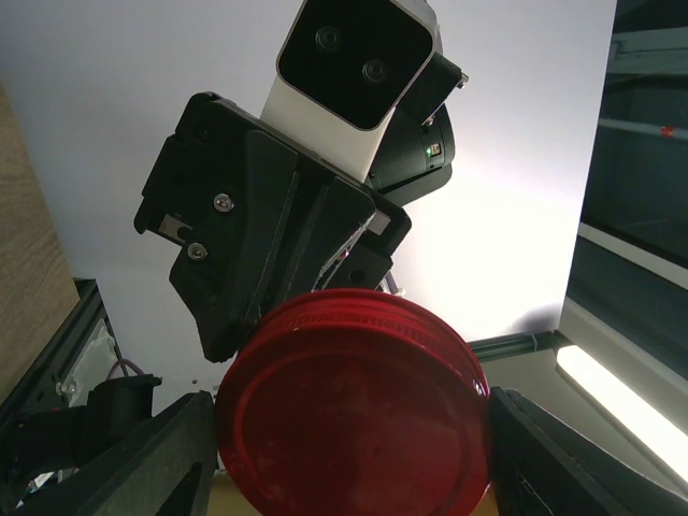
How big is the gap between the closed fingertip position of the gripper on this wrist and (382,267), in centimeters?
10.3

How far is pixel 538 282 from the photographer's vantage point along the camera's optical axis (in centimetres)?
91.2

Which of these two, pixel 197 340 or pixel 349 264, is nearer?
pixel 349 264

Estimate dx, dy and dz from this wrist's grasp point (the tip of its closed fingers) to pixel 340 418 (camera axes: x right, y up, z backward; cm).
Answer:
(-0.2, 0.2, 0.7)

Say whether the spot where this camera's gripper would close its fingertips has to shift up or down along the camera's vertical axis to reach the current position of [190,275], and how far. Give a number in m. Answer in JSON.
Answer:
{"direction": "up", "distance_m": 0.030}

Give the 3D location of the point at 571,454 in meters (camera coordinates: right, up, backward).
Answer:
(0.033, -0.029, -0.062)

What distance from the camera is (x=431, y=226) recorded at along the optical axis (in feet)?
2.621

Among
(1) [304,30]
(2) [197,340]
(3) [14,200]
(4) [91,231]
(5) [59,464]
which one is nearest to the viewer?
(1) [304,30]

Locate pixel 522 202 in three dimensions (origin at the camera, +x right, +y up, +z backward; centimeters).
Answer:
(34.1, 11.6, -82.0)

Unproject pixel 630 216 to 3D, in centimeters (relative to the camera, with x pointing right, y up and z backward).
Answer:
(161.2, 25.8, -238.2)

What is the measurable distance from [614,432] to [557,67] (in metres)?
0.688

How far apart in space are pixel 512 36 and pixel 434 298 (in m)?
0.491

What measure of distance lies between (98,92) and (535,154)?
28.91 inches

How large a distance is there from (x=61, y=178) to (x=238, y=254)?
0.675m

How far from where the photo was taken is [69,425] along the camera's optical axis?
1.430 ft

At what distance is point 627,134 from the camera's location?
2378 mm

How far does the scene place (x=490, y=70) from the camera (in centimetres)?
70.3

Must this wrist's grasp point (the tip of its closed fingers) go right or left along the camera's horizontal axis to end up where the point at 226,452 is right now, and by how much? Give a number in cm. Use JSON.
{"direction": "left", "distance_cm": 2.8}

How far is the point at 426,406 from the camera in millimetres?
85

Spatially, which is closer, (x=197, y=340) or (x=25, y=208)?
(x=25, y=208)

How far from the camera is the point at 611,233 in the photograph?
2126 mm

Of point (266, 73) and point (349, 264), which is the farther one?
point (266, 73)

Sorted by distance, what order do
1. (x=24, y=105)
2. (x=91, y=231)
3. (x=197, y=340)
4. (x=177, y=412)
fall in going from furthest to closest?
(x=197, y=340), (x=91, y=231), (x=24, y=105), (x=177, y=412)

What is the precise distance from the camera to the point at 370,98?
0.483 feet

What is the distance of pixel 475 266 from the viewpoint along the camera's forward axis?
2.816 ft

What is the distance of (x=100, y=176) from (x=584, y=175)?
0.869 m

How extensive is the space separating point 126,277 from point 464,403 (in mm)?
751
